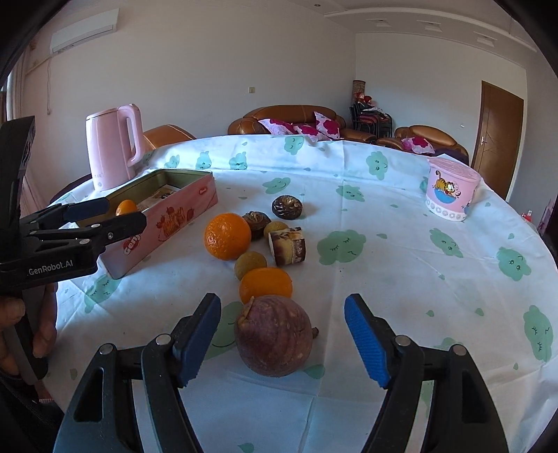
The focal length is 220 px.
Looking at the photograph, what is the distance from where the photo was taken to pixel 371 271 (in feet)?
0.622

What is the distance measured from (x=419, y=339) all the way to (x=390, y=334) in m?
0.090

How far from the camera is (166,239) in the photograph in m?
0.239

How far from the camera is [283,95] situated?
261.1 centimetres

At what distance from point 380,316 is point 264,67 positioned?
3181 millimetres

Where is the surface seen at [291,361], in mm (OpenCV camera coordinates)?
(5, 62, 96)

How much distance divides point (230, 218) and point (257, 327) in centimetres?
12.3

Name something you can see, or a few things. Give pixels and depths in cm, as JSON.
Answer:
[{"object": "bench", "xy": [401, 279], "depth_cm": 17.9}, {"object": "purple-brown fruit", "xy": [274, 336], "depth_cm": 9.7}]

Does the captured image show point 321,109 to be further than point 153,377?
Yes

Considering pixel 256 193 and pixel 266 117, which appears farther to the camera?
pixel 266 117

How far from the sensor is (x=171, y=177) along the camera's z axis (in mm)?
348

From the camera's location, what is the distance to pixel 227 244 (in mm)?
189

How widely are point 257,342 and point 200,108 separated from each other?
8.663 feet

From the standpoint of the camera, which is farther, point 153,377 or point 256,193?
point 256,193

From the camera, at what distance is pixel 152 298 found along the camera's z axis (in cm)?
16.3

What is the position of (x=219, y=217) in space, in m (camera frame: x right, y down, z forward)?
(-0.060, -0.022, 0.200)

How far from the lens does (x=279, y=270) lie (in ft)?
0.520

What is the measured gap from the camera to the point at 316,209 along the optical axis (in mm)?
285
